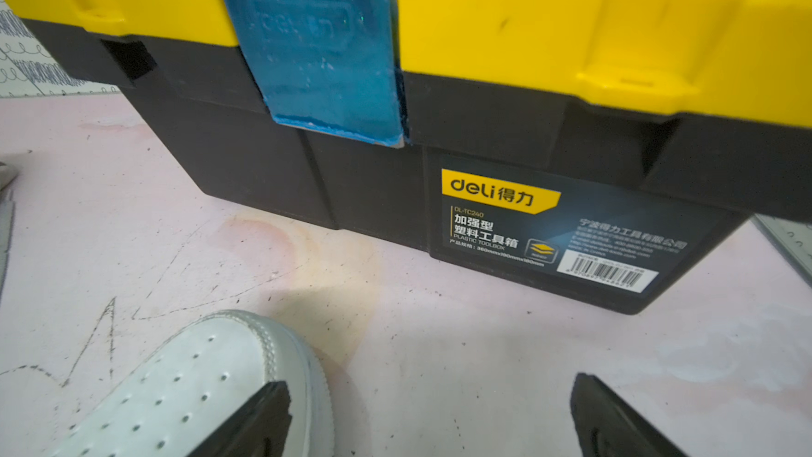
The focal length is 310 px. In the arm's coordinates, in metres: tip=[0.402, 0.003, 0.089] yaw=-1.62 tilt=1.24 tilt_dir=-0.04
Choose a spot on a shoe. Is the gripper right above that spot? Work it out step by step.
Shoe: pixel (236, 352)
Where the gripper would land: (431, 447)
Error right in the picture ≈ -0.078 m
Error up in the picture ≈ 0.020 m
Picture right, in the arm's axes = (cos(yaw), sin(yaw)) = (cos(-1.62), sin(-1.62)) = (-0.049, -0.999)
Picture up, in the arm's axes = (-sin(yaw), cos(yaw)) = (0.999, -0.049)
Move = error right × picture right + error up × picture up = -0.078 × (-0.049, -0.999) + 0.020 × (0.999, -0.049) = (0.024, 0.077) m
New position = tip + move = (0.402, 0.003) + (0.024, 0.077) = (0.426, 0.080) m
Length of the move = √(0.024² + 0.077²) = 0.081 m
Lined up (within 0.02 m)? 0.081 ≥ 0.02, so no
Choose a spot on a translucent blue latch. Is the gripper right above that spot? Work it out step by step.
Translucent blue latch: pixel (310, 13)
Where the gripper would land: (431, 447)
Error right in the picture ≈ -0.037 m
Error up in the picture ≈ 0.084 m
Picture right, in the arm's axes = (cos(yaw), sin(yaw)) = (cos(-1.62), sin(-1.62)) = (-0.049, -0.999)
Picture up, in the arm's axes = (-sin(yaw), cos(yaw)) = (0.999, -0.049)
Move = error right × picture right + error up × picture up = -0.037 × (-0.049, -0.999) + 0.084 × (0.999, -0.049) = (0.086, 0.033) m
New position = tip + move = (0.402, 0.003) + (0.086, 0.033) = (0.488, 0.036) m
Length of the move = √(0.086² + 0.033²) = 0.092 m
Lined up (within 0.02 m)? 0.092 ≥ 0.02, so no
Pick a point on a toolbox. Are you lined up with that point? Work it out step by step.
Toolbox: pixel (547, 115)
Where the gripper would land: (431, 447)
Error right in the picture ≈ 0.039 m
Error up in the picture ≈ 0.063 m
Picture right, in the arm's axes = (cos(yaw), sin(yaw)) = (cos(-1.62), sin(-1.62)) = (-0.049, -0.999)
Picture up, in the arm's axes = (-sin(yaw), cos(yaw)) = (0.999, -0.049)
Move = error right × picture right + error up × picture up = 0.039 × (-0.049, -0.999) + 0.063 × (0.999, -0.049) = (0.061, -0.042) m
New position = tip + move = (0.402, 0.003) + (0.061, -0.042) = (0.463, -0.039) m
Length of the move = √(0.061² + (-0.042)²) = 0.074 m
Lined up (within 0.02 m)? 0.074 ≥ 0.02, so no
